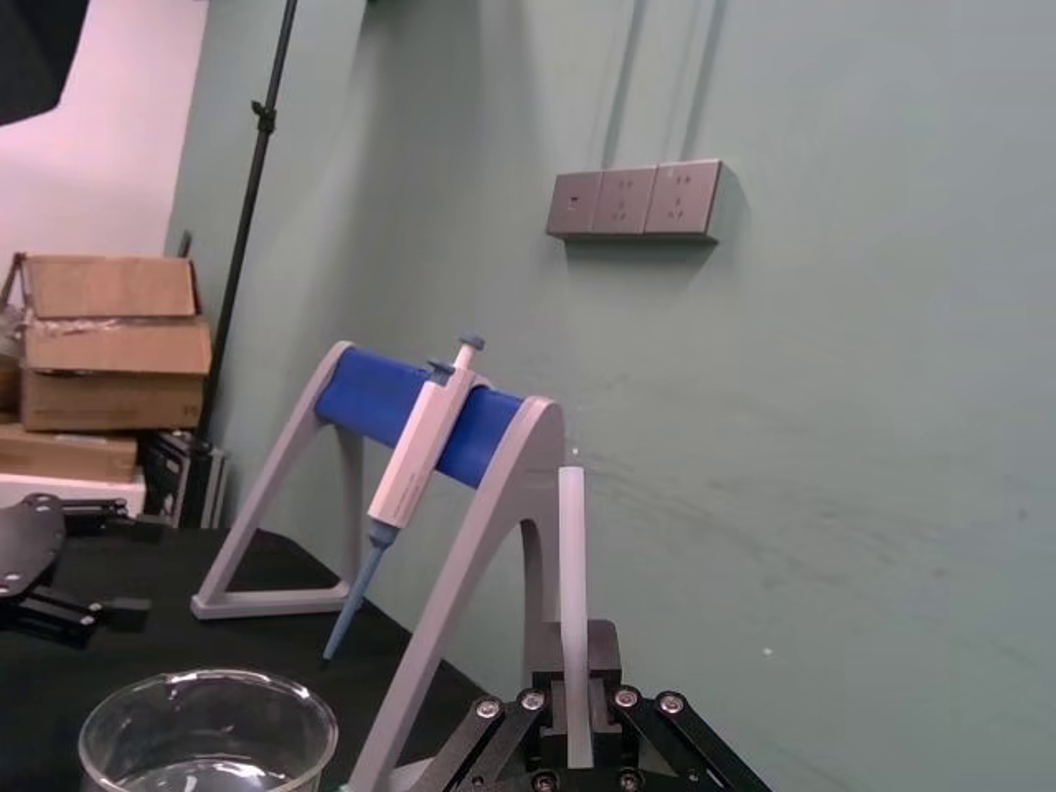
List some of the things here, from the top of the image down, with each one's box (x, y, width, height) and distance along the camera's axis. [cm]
wall power socket: [644, 160, 77, 79], 77.3 cm
wall power socket: [591, 167, 66, 69], 83.9 cm
cardboard box: [3, 254, 208, 177], 162.4 cm
blue and white stand: [191, 343, 373, 449], 42.0 cm
cardboard box: [0, 355, 20, 56], 183.3 cm
cardboard box: [0, 424, 137, 58], 157.1 cm
clear glass beaker: [79, 670, 259, 122], 29.0 cm

